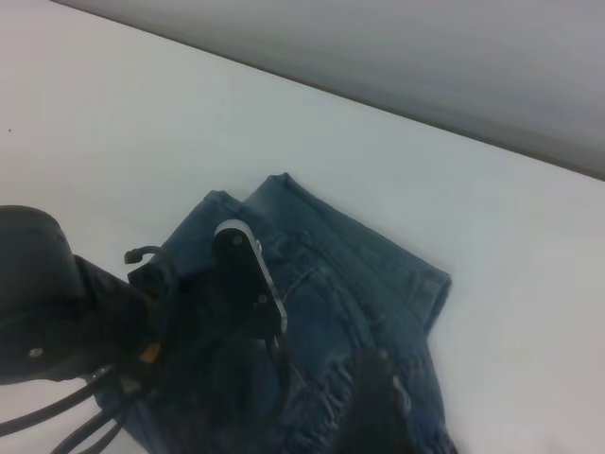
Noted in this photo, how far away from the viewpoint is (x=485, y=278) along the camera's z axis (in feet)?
1.594

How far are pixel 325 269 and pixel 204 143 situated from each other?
20.1 centimetres

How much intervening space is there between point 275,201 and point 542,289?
0.242m

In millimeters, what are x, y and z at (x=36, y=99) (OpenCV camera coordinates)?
(-298, -152, 664)

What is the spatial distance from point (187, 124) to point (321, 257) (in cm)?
22.4

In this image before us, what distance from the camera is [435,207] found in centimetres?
52.1

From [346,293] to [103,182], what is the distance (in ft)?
0.945

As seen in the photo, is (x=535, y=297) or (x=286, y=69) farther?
(x=286, y=69)

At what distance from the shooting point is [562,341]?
45.4 cm

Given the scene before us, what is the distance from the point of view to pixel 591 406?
432 mm

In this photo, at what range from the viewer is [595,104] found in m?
0.501

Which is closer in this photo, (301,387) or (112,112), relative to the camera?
(301,387)

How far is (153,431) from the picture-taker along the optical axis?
454mm

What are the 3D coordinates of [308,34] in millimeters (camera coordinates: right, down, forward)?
(12, -202, 591)

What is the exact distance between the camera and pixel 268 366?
17.85 inches

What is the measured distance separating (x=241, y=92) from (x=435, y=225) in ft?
0.836

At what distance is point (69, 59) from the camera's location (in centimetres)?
68.3

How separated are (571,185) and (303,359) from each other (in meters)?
0.279

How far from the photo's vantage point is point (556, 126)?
549 mm

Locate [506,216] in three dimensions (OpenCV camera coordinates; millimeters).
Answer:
(183, -14, 506)

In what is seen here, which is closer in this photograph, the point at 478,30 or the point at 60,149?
the point at 478,30
